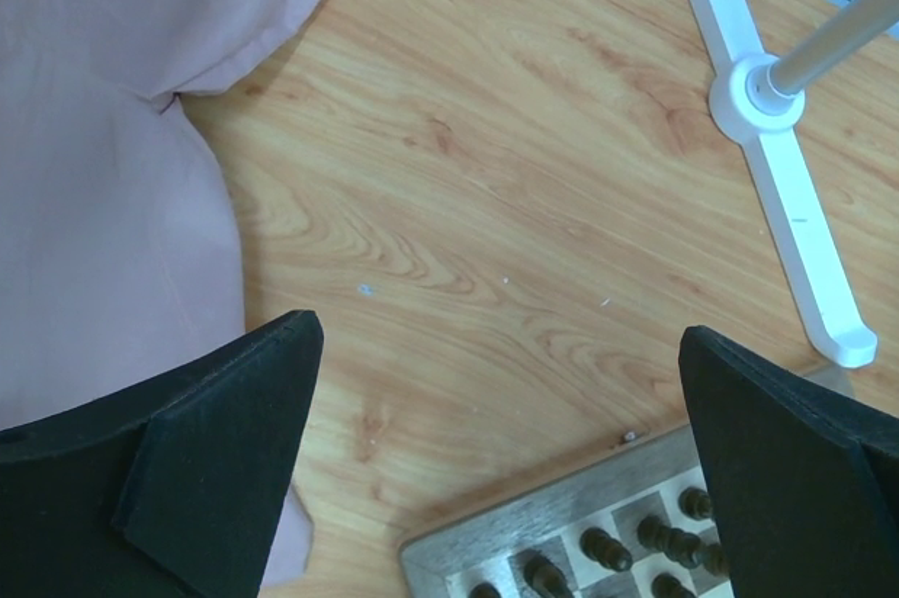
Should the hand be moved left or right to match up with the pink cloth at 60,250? left
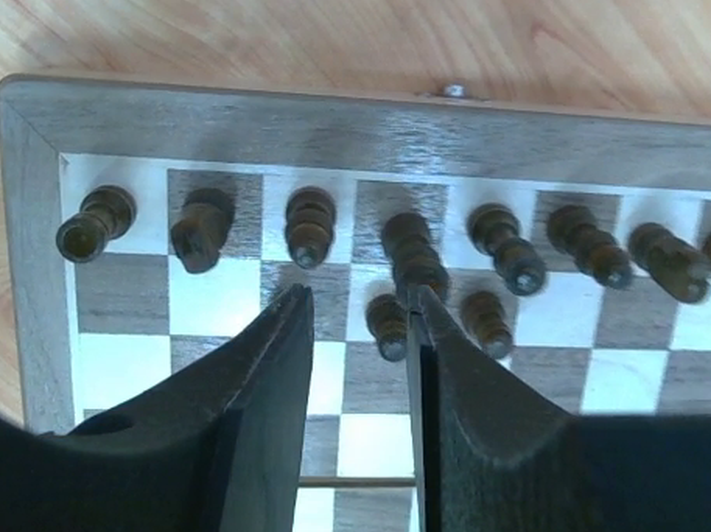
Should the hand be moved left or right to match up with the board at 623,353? right
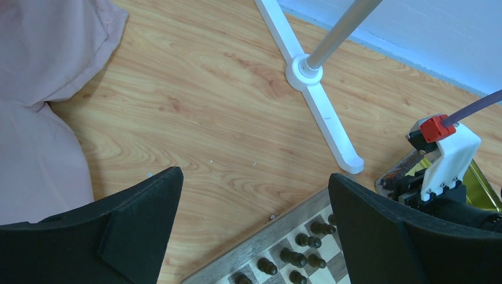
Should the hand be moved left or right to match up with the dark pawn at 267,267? right
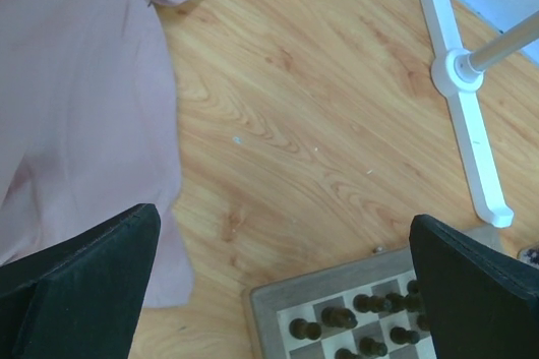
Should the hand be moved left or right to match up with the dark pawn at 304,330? right
